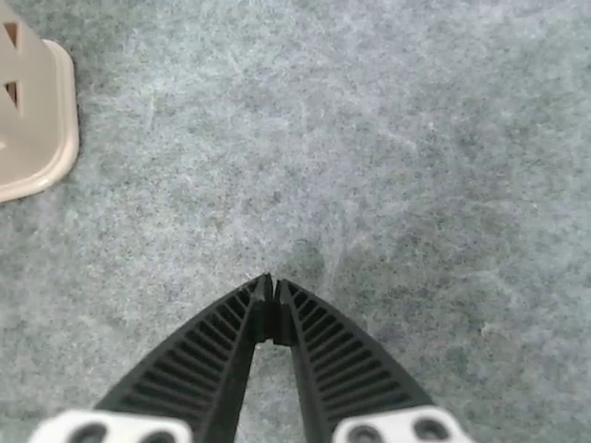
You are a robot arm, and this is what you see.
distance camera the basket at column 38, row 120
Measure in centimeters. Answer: 14.6 cm
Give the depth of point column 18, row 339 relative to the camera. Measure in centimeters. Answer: 14.9 cm
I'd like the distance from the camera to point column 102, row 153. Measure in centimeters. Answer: 16.4 cm
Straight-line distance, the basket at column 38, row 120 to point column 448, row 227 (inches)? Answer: 5.8 in
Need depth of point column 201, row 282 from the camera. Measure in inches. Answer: 5.8 in
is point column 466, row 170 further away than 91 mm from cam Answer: Yes
